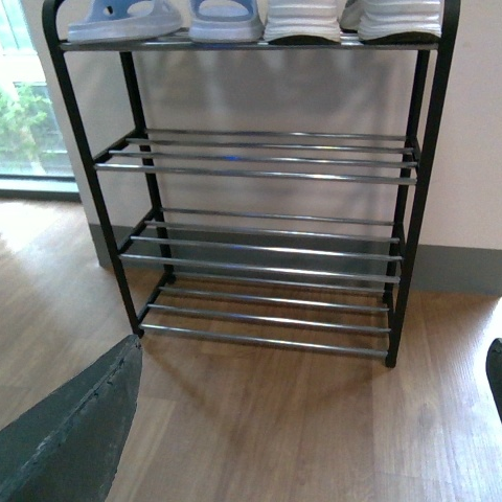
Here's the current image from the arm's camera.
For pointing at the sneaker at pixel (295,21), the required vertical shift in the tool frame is up.
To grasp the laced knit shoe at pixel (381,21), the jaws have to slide right.
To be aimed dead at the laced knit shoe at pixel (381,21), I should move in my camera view up.
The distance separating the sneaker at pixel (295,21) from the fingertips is 44.9 centimetres.
